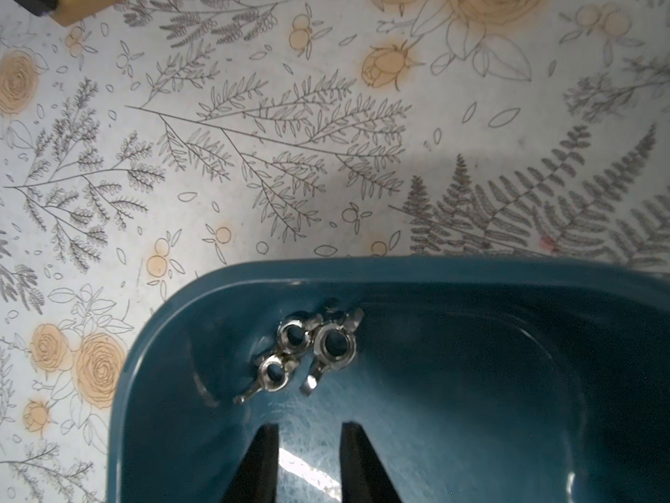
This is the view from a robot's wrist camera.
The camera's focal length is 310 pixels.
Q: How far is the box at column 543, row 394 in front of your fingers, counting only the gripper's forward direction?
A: around 2.5 centimetres
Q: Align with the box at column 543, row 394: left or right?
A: right
